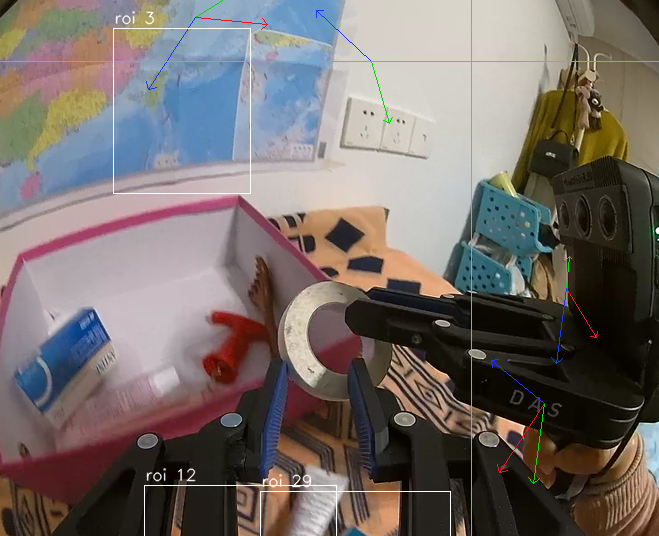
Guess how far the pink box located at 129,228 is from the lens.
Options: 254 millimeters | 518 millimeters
254 millimeters

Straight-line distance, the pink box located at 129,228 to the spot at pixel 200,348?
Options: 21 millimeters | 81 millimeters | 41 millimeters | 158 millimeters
158 millimeters

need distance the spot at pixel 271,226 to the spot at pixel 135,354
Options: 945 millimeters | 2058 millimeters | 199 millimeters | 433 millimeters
199 millimeters

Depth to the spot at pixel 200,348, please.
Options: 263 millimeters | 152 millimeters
263 millimeters

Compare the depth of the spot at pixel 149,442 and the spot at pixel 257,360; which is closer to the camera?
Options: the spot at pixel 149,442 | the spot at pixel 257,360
the spot at pixel 149,442

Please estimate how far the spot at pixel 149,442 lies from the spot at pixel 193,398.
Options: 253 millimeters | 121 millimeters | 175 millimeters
175 millimeters

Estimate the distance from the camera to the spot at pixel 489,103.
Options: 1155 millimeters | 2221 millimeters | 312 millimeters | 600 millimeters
600 millimeters

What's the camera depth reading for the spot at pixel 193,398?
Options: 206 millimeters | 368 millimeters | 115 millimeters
206 millimeters

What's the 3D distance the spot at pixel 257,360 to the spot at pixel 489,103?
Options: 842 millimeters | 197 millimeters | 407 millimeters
842 millimeters

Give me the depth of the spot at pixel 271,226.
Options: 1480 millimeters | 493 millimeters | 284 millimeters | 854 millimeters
284 millimeters

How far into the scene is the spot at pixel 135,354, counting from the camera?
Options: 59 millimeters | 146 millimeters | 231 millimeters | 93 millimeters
231 millimeters

